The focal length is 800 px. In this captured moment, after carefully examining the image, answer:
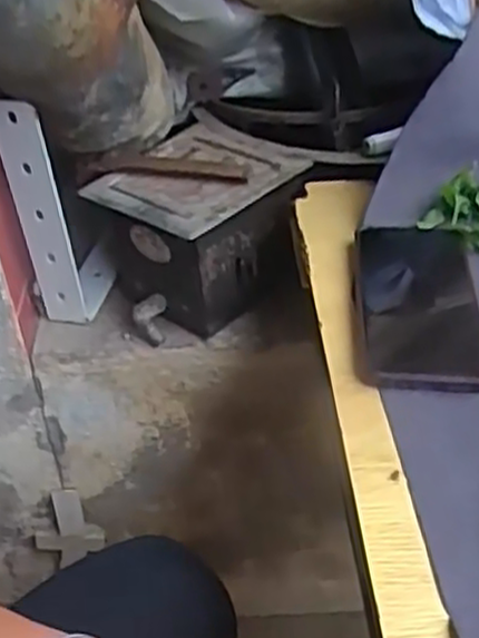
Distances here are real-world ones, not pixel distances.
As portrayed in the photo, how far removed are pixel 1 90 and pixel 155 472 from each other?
14.55 inches

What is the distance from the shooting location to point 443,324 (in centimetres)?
86.1

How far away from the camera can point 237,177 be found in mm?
649

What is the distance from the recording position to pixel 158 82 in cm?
64.7

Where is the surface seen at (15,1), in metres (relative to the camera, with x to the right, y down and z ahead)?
(-0.117, -0.160, 0.437)

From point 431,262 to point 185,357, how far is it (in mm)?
247

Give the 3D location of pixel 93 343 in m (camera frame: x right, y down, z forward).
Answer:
(-0.127, 0.023, 0.691)

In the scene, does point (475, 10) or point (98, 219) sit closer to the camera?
point (475, 10)

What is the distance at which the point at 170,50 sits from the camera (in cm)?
70.6

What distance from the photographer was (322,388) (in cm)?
70.5

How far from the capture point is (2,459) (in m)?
0.732

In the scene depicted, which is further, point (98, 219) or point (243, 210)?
point (98, 219)

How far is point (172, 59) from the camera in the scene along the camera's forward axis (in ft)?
2.391

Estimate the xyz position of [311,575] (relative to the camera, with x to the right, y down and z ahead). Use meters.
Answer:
(0.080, 0.285, 0.863)

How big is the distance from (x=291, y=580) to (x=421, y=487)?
49.8 centimetres

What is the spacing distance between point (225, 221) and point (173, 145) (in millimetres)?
123

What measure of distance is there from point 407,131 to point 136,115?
0.204 meters

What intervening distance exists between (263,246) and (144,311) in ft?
0.371

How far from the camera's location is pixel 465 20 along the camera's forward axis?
0.634 m

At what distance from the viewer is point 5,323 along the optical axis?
645mm
